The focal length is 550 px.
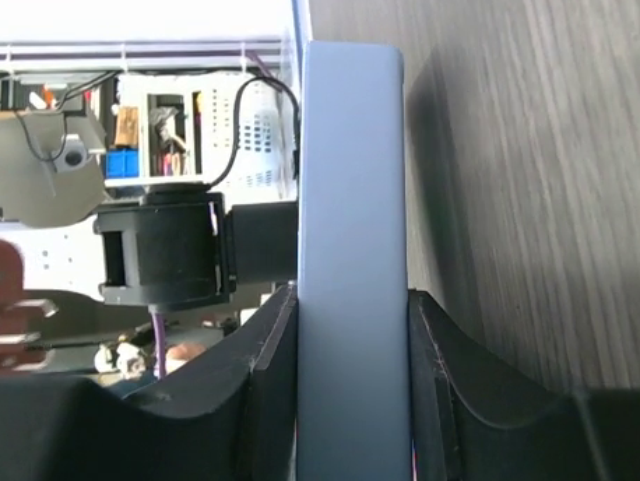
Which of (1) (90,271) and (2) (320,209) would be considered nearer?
(2) (320,209)

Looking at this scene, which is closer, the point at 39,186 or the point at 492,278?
the point at 492,278

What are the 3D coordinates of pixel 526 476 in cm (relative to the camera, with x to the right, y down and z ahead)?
(1.7, 1.9, 4.3)

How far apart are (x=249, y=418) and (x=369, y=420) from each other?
61 millimetres

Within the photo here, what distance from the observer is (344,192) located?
0.438 ft

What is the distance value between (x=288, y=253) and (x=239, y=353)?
1.030 feet

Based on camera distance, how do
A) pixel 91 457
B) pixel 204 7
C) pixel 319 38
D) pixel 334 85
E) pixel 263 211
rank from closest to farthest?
pixel 91 457 → pixel 334 85 → pixel 319 38 → pixel 263 211 → pixel 204 7

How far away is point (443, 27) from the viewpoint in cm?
13.1

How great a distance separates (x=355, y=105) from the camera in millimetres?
138

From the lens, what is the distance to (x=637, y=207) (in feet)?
0.218

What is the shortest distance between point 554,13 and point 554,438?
70 millimetres

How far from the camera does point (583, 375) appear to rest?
0.083 metres

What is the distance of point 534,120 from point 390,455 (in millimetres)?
75

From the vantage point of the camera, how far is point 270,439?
0.078 meters

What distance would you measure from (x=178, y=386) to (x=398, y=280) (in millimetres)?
65

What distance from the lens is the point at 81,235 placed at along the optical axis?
1.428ft

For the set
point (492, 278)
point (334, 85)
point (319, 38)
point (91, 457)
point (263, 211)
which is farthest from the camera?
point (263, 211)

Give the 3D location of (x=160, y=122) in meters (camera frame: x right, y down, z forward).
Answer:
(-0.879, -0.656, 3.096)

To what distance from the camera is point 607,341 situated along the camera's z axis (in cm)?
7.6

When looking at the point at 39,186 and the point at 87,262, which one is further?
the point at 39,186

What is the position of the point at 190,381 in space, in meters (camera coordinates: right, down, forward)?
(-0.018, 0.020, 0.079)

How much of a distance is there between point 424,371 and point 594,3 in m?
0.059

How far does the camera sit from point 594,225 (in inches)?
3.00
